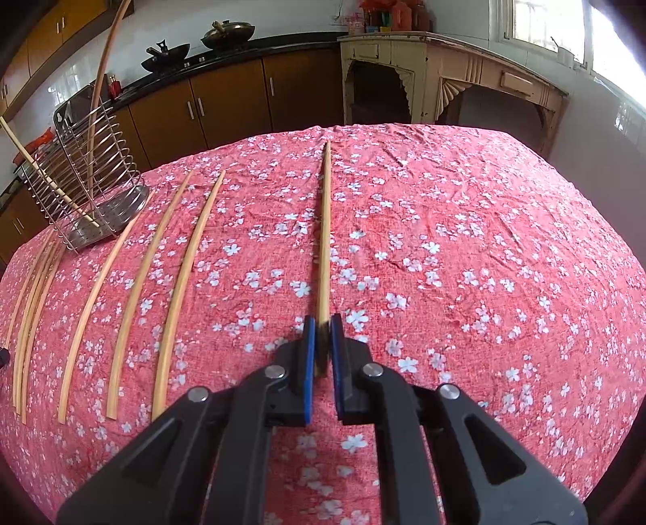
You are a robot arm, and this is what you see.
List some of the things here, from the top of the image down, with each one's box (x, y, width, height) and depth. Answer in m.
1. brown kitchen cabinet: [262, 48, 81, 84]; 1.054 m
2. brown kitchen cabinet: [190, 59, 82, 90]; 1.007 m
3. brown kitchen cabinet: [130, 80, 77, 88]; 0.948 m

